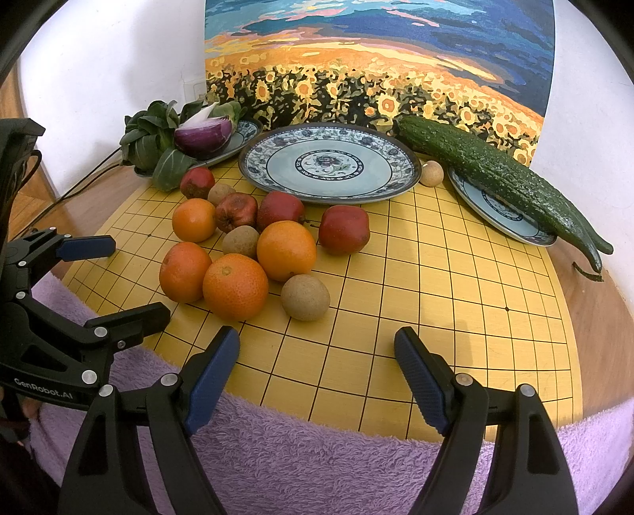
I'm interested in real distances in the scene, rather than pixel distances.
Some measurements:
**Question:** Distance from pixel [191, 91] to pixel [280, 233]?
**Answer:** The actual distance between pixel [280, 233] and pixel [191, 91] is close to 396 mm.

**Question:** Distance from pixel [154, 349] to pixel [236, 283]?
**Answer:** The actual distance between pixel [236, 283] and pixel [154, 349] is close to 70 mm.

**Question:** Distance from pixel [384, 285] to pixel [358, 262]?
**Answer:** The actual distance between pixel [358, 262] and pixel [384, 285] is close to 23 mm.

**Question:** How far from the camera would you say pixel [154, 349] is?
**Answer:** The distance between the lens and pixel [154, 349] is 112 mm.

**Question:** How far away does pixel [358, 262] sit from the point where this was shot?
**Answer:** In this image, the depth of pixel [358, 262] is roughly 154 mm.

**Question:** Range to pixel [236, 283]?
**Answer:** Pixel [236, 283] has a depth from the camera of 108 mm.

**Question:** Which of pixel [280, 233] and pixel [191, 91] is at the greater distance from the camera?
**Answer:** Between pixel [280, 233] and pixel [191, 91], the greater distance from the camera belongs to pixel [191, 91].

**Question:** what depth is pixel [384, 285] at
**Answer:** From where the picture was taken, pixel [384, 285] is about 144 mm away.

